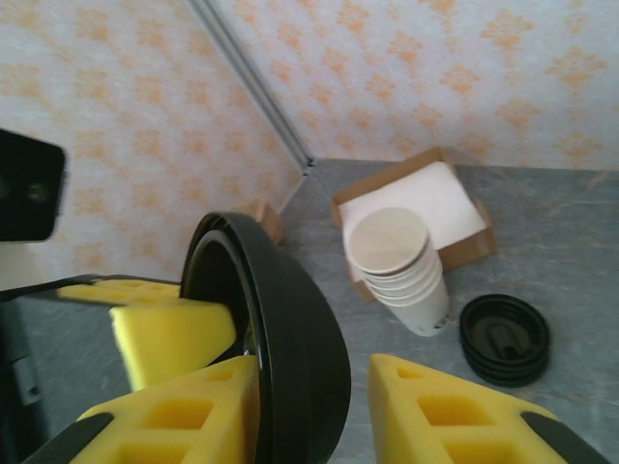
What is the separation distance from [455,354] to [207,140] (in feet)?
1.96

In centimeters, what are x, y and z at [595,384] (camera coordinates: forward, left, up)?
(38.4, -28.9, -15.9)

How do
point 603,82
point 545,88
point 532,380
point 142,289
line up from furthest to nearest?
point 545,88, point 603,82, point 532,380, point 142,289

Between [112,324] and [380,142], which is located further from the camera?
[380,142]

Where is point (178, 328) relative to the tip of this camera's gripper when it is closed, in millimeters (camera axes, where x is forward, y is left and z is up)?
(31, 45, 2)

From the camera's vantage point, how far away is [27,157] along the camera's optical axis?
0.15m

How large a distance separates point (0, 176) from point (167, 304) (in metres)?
0.08

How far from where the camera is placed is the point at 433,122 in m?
0.65

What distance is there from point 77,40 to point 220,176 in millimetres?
333

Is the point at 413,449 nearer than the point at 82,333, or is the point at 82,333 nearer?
the point at 413,449

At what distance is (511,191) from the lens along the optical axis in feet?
1.91

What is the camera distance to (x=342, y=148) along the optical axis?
84.8cm

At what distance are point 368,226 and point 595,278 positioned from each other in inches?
11.14

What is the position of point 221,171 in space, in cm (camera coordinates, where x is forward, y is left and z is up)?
(80.4, 19.7, 12.2)

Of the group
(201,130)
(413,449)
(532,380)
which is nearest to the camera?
(413,449)

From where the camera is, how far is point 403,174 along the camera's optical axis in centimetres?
67.3

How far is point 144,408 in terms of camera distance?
0.215 feet

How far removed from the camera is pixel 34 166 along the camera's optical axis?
0.15 m

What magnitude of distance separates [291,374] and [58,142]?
0.67 metres

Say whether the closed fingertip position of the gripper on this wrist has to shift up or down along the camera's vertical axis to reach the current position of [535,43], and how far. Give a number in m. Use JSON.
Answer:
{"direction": "up", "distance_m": 0.263}

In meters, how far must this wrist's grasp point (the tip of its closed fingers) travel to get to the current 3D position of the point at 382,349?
0.46

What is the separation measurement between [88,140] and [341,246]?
0.46 metres

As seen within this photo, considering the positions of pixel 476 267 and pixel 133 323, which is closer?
pixel 133 323

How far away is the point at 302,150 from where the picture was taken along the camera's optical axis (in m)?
0.93

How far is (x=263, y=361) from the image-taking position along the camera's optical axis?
7.5 cm

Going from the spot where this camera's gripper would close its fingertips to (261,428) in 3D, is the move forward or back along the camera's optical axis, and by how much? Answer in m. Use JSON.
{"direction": "back", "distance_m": 0.020}

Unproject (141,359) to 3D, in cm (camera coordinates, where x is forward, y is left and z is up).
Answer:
(11.7, 5.4, -4.1)
